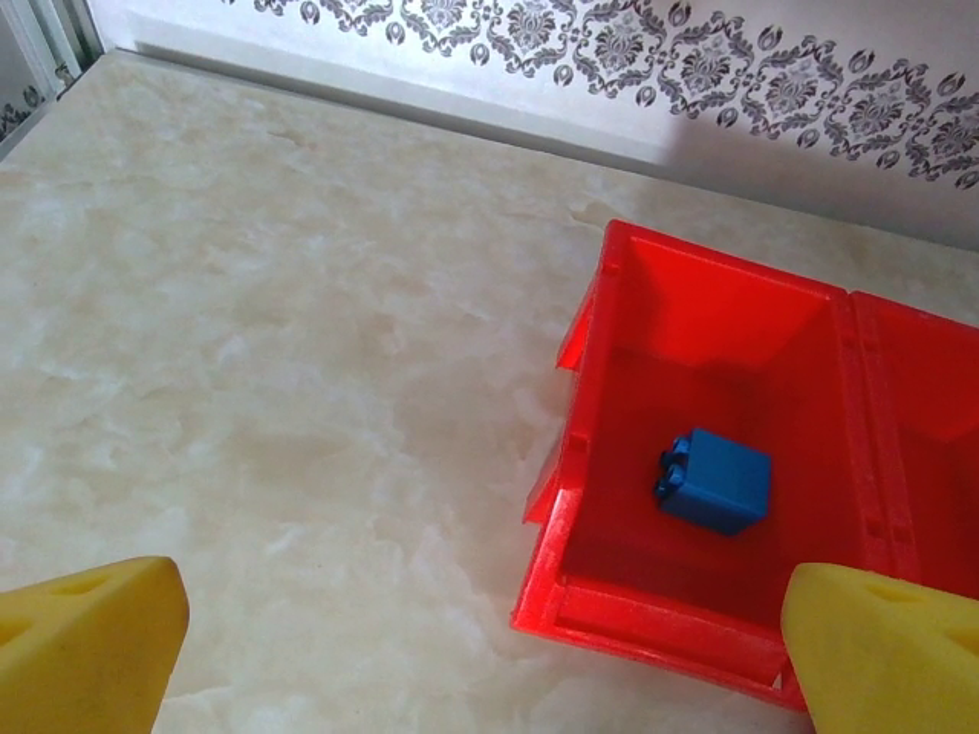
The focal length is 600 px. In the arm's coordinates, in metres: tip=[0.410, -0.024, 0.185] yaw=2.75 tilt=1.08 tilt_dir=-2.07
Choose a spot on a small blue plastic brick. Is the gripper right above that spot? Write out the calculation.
Small blue plastic brick: pixel (715, 482)
Spot straight below the gripper: (397, 711)
Error right in the image ~ 0.132 m
Error up in the image ~ 0.090 m
Image right, in the arm's axes = (cos(yaw), sin(yaw)) = (cos(2.75), sin(2.75)) = (-0.924, 0.382)
Image up, in the arm's axes = (-sin(yaw), cos(yaw)) = (-0.382, -0.924)
Move = error right * image right + error up * image up = 0.132 * (-0.924, 0.382) + 0.090 * (-0.382, -0.924) = (-0.156, -0.033) m
Target = tip + move = (0.410, -0.024) + (-0.156, -0.033) = (0.254, -0.057) m
Length of the move = sqrt((-0.156)**2 + (-0.033)**2) = 0.159 m
Lined up (within 0.02 m)? 0.159 >= 0.02, so no
